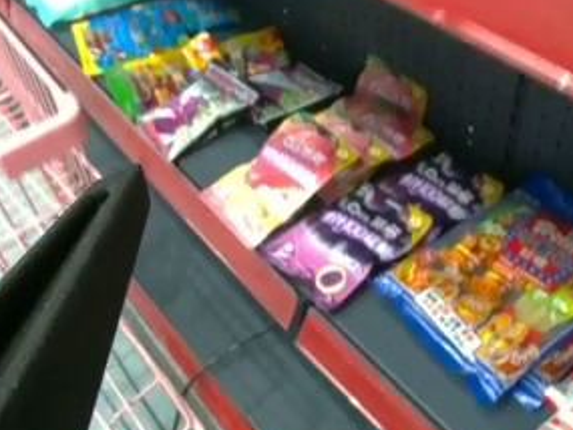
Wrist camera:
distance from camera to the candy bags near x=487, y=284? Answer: about 59.1 cm
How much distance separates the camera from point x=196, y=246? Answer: about 123.4 cm
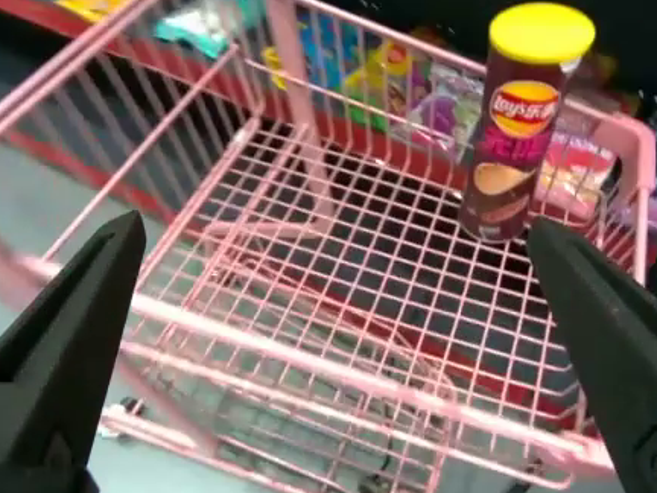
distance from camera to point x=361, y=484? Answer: about 86.3 cm
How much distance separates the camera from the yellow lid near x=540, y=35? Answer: about 36.6 cm
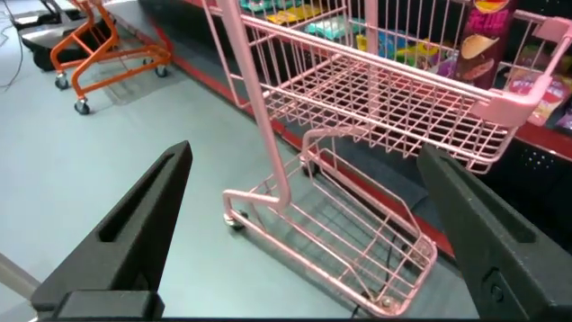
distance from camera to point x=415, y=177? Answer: about 100.7 cm
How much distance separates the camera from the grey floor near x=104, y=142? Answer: about 134.3 cm
